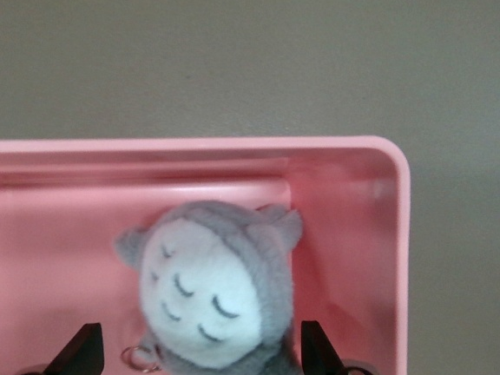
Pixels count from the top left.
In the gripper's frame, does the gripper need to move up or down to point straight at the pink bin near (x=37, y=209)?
Up.
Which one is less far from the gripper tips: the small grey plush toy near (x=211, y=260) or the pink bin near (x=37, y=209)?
The small grey plush toy.
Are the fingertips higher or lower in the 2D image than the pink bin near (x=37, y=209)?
Lower.
